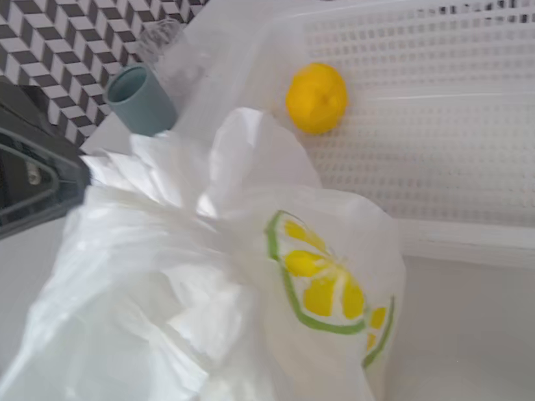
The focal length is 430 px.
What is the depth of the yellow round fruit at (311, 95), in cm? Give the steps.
Physical span ≈ 6.8 cm
Opposite edges: (290, 85), (343, 112)
Apparent span = √((343 - 290)² + (112 - 85)²) = 59 px
Depth = focal length × physical span / apparent span = 430 × 6.8 / 59 = 49.6 cm
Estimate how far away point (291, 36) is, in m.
0.519
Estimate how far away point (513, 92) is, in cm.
45.9
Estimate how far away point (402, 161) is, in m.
0.473
